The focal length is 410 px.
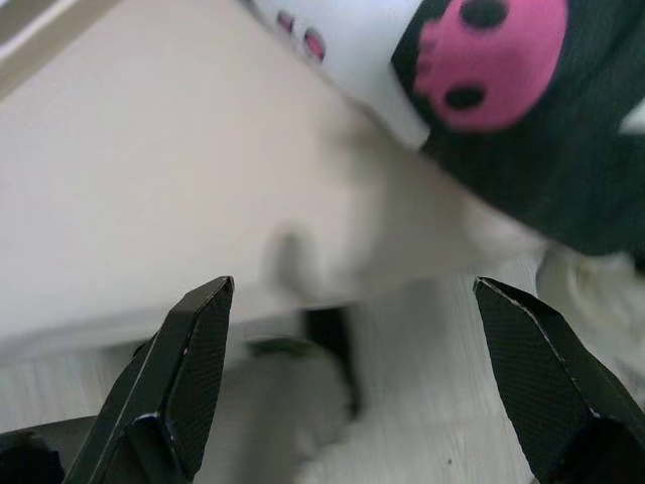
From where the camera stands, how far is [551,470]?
0.234 feet

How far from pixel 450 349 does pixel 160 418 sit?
1.944 feet

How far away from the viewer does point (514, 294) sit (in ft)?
0.302

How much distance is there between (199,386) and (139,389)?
1.4cm

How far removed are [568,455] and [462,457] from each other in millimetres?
622

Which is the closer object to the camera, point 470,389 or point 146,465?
point 146,465

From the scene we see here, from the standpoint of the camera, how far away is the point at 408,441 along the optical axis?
1.970ft

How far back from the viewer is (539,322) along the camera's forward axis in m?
0.082

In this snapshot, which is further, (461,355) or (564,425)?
(461,355)

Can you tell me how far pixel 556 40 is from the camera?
8.9 cm

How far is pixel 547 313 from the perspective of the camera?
83mm

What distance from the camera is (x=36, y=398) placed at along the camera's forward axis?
0.648 m

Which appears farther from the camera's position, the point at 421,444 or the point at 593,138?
the point at 421,444

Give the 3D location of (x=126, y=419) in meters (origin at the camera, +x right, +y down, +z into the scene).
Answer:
(-0.031, 0.029, 0.064)

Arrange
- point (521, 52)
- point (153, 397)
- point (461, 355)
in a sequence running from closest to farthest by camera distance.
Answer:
point (153, 397)
point (521, 52)
point (461, 355)

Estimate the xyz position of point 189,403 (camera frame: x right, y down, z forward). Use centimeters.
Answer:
(-2.4, 3.1, 7.4)

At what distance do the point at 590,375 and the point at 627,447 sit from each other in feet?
0.036

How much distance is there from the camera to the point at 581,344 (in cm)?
7.4

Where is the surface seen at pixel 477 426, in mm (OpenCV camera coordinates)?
(231, 282, 602)

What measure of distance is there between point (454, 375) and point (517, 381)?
0.569 meters

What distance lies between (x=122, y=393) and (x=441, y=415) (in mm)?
624

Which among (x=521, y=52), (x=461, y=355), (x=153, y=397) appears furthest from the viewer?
(x=461, y=355)

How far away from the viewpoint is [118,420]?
6.4 cm
